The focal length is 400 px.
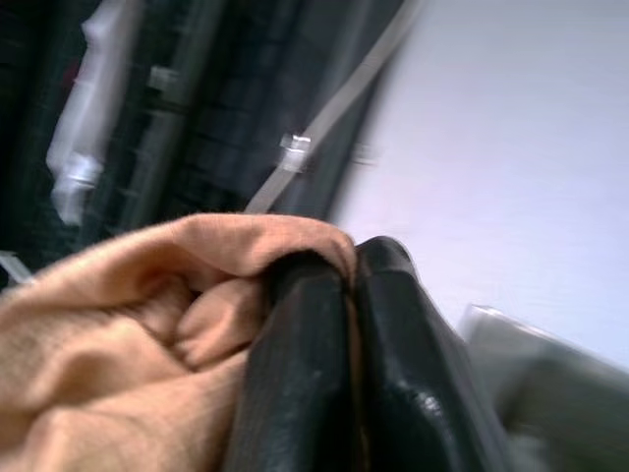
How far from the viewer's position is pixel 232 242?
0.259 ft

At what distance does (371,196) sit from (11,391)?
2.636 feet

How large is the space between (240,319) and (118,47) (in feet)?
3.972

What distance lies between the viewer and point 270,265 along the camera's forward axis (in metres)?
0.080

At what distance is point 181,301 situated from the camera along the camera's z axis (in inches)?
3.36

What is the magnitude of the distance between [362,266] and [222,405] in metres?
0.035

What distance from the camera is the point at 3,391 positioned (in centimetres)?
7.6

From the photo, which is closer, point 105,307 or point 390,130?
point 105,307

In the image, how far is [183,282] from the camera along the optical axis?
0.285 ft

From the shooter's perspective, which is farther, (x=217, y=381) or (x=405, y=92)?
(x=405, y=92)

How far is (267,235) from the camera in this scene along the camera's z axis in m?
0.079

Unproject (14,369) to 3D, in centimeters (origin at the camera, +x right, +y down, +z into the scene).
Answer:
(-5.9, 2.7, 7.7)

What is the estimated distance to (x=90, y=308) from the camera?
8.1cm

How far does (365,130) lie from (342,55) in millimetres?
178

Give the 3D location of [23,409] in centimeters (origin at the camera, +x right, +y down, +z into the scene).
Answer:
(-5.6, 3.4, 7.5)

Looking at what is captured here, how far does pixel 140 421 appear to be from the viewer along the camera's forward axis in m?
0.066

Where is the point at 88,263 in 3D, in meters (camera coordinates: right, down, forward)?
(-0.046, 0.007, 0.080)

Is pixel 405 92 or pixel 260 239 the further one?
pixel 405 92

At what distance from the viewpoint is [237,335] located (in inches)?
3.05
